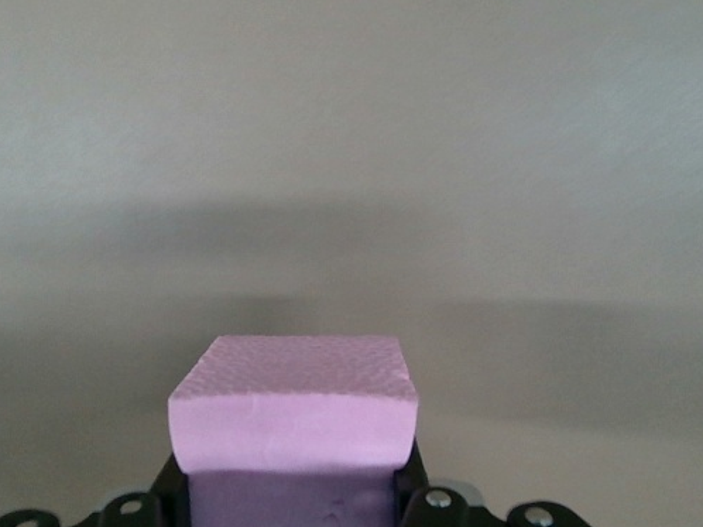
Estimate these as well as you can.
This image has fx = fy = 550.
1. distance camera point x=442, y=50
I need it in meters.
0.283 m
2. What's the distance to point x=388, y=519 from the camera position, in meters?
0.135 m
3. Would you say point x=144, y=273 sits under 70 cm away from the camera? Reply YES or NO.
YES
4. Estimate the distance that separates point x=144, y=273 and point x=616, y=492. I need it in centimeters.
29.7 cm
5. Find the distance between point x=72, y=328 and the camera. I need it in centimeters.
34.4 cm
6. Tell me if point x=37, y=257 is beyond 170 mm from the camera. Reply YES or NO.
YES
